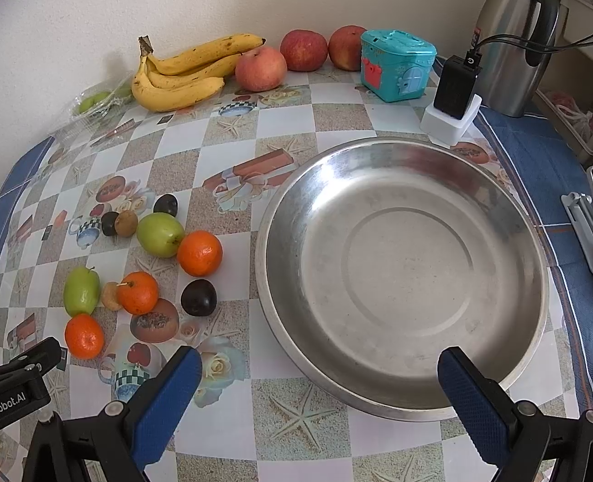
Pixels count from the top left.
distance camera to the point at column 477, row 170: 22 cm
depth to the point at column 217, row 421: 17 cm
the point at column 467, row 196 distance from the point at column 114, row 327: 35 cm
closer to viewer the point at column 319, row 311 vs the point at column 528, row 156: the point at column 319, row 311
3D distance between the point at column 197, row 154 and the point at column 217, row 421: 27 cm
the point at column 114, row 327 depth estimate: 21 cm
